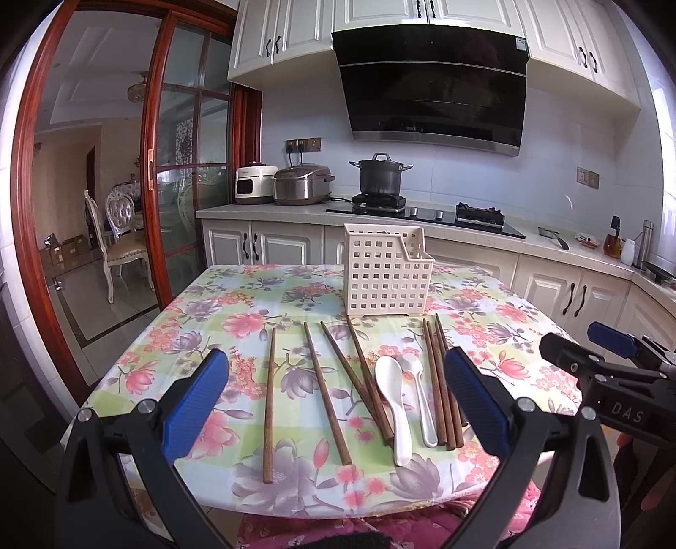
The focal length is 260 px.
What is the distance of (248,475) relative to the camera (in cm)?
17.5

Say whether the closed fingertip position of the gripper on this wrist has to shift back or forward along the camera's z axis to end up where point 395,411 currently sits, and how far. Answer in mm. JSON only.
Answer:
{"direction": "forward", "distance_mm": 112}

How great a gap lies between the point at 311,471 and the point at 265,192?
1395mm

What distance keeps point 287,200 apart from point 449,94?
97.8 cm

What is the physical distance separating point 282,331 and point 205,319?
0.489ft

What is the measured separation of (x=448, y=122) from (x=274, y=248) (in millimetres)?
1051

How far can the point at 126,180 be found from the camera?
3191 millimetres

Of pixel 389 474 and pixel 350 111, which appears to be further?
pixel 350 111

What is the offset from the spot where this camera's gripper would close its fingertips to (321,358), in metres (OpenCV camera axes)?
(-0.021, 0.075, 0.216)

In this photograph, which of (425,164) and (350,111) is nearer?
(350,111)

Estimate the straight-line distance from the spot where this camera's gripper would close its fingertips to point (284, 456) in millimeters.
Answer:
159

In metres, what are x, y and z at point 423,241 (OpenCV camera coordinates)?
(0.160, -0.067, 0.460)

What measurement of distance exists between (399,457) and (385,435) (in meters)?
0.030

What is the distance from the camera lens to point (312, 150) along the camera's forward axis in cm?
151.1

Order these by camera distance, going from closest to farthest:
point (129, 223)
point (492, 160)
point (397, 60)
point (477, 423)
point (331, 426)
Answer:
point (477, 423)
point (331, 426)
point (397, 60)
point (492, 160)
point (129, 223)

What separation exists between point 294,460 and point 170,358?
0.788ft

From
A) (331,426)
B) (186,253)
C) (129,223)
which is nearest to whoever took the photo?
(331,426)

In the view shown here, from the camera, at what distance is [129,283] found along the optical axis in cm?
230.6

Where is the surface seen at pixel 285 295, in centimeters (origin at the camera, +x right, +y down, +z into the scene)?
(-10.5, 3.6, 52.8)

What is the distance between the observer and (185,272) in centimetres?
146.2

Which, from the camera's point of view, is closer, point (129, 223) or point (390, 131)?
point (390, 131)

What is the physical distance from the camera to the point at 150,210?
42.68 inches

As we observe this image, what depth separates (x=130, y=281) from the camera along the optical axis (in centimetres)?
237.3

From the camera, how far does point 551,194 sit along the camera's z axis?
101.9 centimetres

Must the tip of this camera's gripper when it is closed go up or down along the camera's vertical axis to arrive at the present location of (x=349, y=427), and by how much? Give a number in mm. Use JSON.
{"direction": "down", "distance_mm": 119}

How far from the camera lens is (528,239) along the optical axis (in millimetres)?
761

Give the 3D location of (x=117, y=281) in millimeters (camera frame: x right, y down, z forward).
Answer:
(-2654, 37, 2332)
